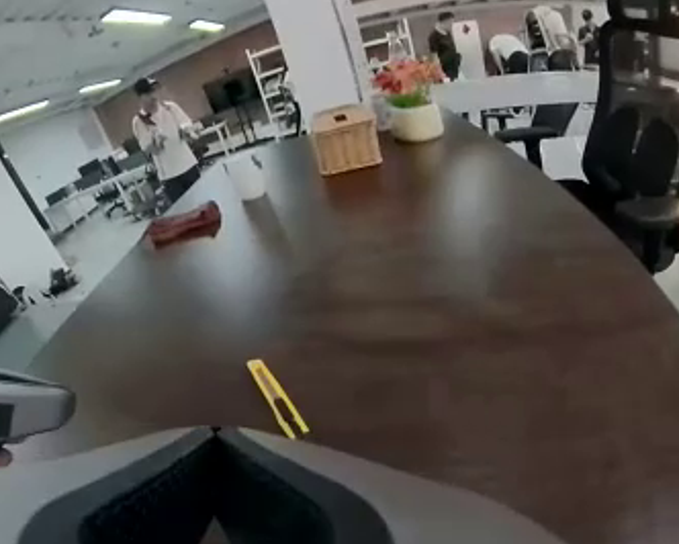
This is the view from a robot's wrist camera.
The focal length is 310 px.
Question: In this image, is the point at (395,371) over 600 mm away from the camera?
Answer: No.

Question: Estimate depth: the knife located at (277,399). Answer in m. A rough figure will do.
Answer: 0.24 m.

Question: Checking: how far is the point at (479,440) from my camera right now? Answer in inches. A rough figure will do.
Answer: 8 in.

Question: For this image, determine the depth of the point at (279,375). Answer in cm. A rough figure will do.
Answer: 26 cm.

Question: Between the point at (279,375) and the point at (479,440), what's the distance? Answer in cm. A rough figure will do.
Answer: 16 cm.

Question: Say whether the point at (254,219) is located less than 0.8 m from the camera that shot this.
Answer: Yes.

